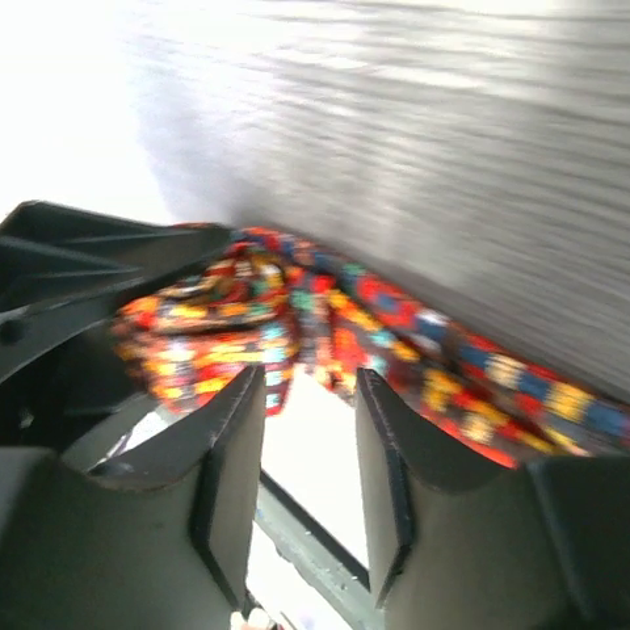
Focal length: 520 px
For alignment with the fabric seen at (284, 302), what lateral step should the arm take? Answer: Left: 0.008 m
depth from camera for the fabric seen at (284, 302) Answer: About 0.165 m
